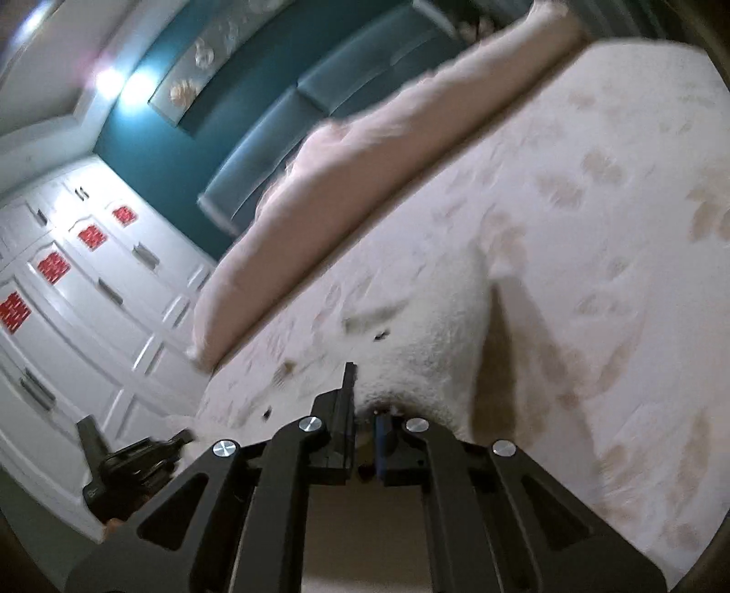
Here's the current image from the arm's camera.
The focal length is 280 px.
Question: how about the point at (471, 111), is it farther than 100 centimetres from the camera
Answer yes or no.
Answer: No.

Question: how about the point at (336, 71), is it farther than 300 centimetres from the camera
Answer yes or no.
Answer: No.

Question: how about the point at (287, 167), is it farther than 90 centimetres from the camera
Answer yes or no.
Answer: Yes.

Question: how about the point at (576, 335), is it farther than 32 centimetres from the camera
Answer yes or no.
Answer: No.

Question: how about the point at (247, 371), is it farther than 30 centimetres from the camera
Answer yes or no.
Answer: Yes.

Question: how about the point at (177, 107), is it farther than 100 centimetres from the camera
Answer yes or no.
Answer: Yes.

